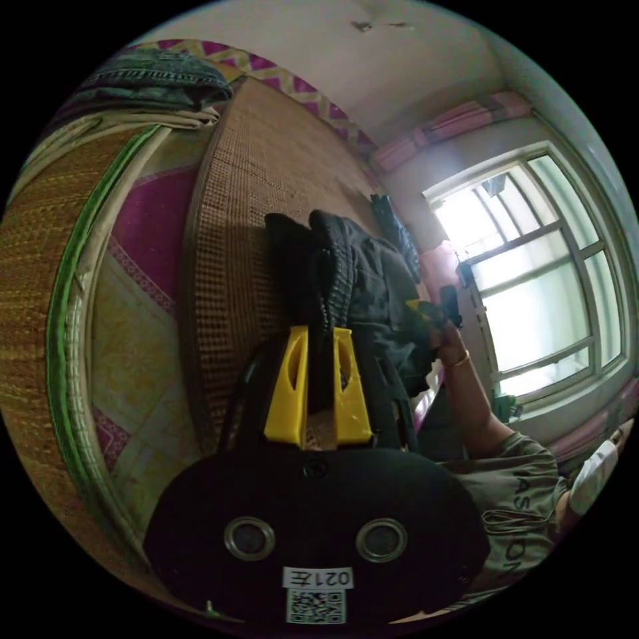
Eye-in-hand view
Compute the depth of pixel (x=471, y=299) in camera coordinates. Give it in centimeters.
146.3 cm.
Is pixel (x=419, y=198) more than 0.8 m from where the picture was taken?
Yes.
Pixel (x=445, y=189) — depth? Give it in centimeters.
139.1 cm.
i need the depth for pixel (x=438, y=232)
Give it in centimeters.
152.0 cm.
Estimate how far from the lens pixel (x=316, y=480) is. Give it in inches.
1.7 in.
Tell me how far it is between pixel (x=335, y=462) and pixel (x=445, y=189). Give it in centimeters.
230.4 cm.
